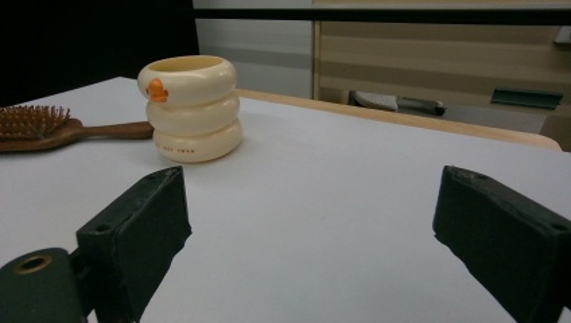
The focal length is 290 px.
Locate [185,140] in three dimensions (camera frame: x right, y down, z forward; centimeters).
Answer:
(-10.5, -2.2, 30.8)

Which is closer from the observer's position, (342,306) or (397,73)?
(342,306)

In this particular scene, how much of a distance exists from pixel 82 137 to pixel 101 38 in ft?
2.893

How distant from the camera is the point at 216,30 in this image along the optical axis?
1679 mm

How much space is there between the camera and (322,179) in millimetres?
292

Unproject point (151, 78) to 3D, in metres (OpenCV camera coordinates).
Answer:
(-0.128, -0.079, 0.279)

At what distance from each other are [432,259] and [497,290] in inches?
5.56

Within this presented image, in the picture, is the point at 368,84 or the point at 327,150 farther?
the point at 368,84

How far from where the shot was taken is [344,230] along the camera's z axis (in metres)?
0.230

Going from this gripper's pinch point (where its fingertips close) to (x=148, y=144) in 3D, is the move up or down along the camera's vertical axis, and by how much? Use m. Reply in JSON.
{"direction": "up", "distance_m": 0.028}

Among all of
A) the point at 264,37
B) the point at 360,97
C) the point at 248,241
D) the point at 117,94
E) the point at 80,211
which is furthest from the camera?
the point at 360,97

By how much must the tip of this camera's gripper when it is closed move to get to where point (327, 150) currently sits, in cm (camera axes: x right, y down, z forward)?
(4.2, -2.0, 23.2)

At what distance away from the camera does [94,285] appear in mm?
62

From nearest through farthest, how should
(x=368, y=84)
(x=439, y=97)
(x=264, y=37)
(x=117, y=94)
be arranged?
(x=117, y=94), (x=439, y=97), (x=368, y=84), (x=264, y=37)

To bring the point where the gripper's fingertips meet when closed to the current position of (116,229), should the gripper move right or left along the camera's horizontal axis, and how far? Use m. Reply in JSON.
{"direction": "left", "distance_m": 0.044}

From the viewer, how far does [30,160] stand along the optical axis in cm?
34.1

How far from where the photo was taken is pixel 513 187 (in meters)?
0.270

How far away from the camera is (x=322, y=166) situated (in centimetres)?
31.5

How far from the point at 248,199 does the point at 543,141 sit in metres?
0.403

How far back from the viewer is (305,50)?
4.869 ft

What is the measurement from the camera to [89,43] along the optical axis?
101.8 cm

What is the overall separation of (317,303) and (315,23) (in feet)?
4.730

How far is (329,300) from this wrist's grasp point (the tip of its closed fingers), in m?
0.106

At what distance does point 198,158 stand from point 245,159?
0.051m

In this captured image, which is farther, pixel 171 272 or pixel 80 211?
pixel 80 211

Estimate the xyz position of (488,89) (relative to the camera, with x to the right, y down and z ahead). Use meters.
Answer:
(0.845, -0.299, 1.208)

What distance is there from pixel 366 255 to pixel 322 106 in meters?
0.341
